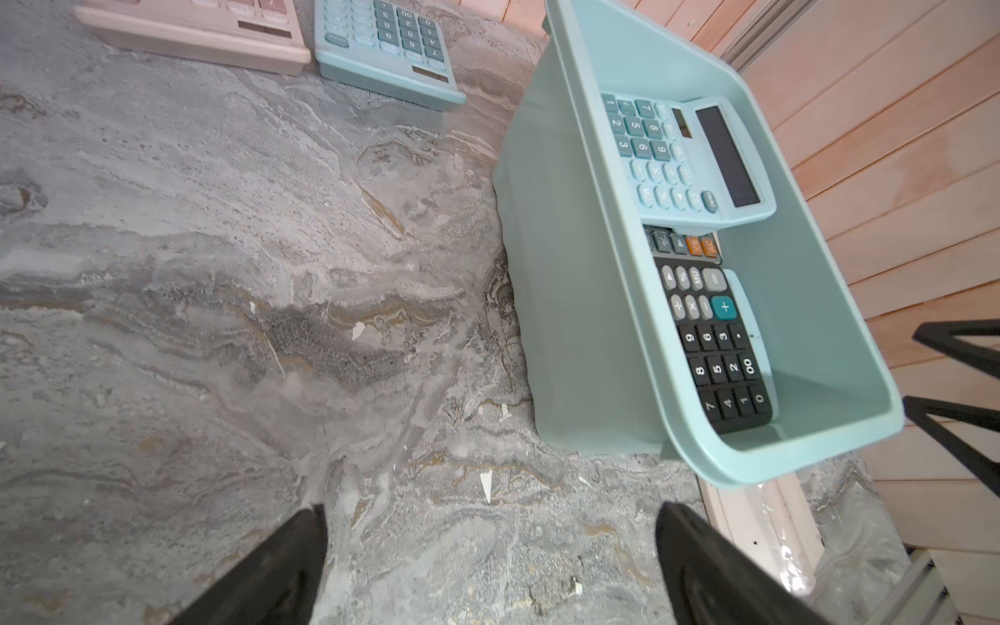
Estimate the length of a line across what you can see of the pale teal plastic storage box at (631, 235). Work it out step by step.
Physical size: about 25.2 cm
Edges: (542, 54), (753, 483)
Size in pixels = sqrt((753 - 542)^2 + (483 - 54)^2) = 478 px
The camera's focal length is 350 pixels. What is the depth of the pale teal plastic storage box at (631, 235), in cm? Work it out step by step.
Distance from the camera = focal length * physical size / size in pixels = 350 * 25.2 / 478 = 18.5 cm
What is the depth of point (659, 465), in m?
0.305
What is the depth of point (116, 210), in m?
0.200
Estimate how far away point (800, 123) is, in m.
0.536
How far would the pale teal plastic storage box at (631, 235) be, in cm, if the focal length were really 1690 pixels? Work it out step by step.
Distance from the camera = focal length * physical size / size in pixels = 1690 * 25.2 / 478 = 89.1 cm
